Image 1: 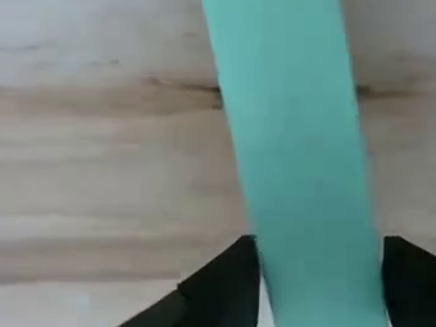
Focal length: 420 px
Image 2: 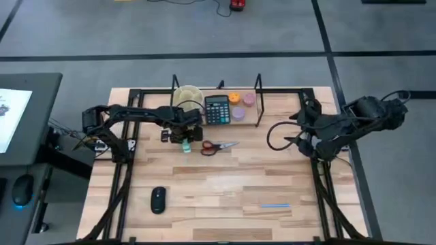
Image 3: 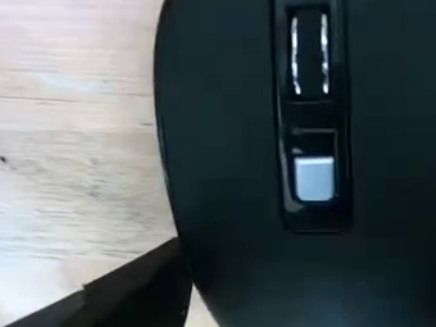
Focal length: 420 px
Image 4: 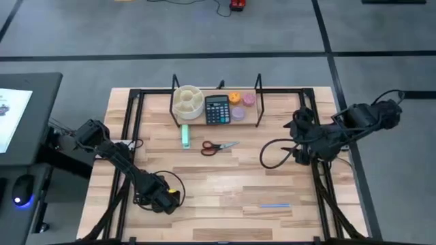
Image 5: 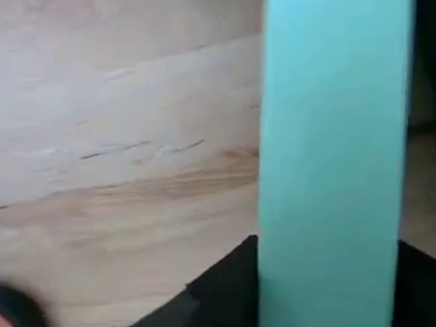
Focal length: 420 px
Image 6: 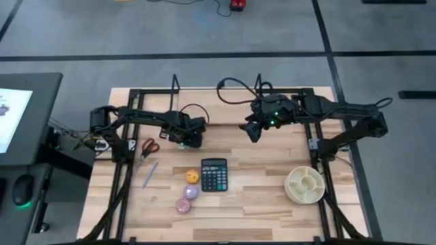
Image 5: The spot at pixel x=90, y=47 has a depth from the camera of 0.14 m.
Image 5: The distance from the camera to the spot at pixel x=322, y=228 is 0.08 m.
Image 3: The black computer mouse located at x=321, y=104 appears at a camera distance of 0.08 m.
